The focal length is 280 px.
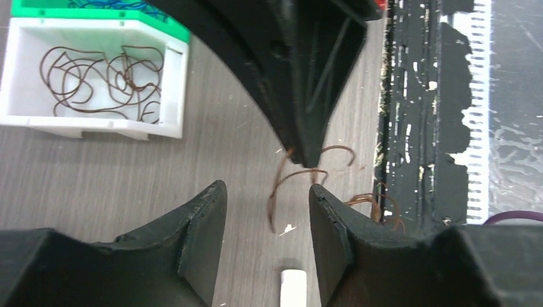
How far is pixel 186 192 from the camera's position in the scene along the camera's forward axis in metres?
0.352

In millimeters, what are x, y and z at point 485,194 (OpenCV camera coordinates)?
(268, 49, 342)

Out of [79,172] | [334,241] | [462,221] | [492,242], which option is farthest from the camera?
[79,172]

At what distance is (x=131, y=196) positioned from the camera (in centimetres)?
35.3

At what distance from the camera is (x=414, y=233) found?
33.9 cm

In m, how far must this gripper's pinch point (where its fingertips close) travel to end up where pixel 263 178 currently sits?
0.204

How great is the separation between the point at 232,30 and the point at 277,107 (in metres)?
0.039

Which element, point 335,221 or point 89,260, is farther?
point 335,221

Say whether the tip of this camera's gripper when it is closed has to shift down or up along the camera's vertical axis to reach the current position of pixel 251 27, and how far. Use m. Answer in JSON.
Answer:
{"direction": "up", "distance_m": 0.062}

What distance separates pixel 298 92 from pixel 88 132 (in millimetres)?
353

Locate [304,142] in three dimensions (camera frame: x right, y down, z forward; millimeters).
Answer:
(17, -7, 141)

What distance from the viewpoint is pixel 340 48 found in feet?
0.464

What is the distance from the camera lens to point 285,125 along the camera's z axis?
13.7 cm

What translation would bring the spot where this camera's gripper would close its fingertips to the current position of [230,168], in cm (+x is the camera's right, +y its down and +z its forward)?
(-4.9, -0.1, 20.5)

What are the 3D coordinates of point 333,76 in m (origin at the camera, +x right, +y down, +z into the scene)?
(0.033, -0.042, 0.148)

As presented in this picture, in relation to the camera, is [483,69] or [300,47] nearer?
[300,47]

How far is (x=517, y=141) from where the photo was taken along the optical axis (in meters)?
0.348

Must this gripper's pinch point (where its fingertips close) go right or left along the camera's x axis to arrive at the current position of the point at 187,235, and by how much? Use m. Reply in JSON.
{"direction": "left", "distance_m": 0.022}

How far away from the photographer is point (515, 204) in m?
0.339

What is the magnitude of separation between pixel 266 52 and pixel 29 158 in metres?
0.410

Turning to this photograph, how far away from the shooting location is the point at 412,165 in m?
0.350

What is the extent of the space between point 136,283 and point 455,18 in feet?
1.539

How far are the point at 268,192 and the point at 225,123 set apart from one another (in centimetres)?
10.6

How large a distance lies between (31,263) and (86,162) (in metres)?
0.391

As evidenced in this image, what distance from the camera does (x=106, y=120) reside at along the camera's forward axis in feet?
0.932

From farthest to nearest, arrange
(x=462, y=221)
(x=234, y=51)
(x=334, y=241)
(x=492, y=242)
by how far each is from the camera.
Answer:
(x=462, y=221)
(x=234, y=51)
(x=334, y=241)
(x=492, y=242)
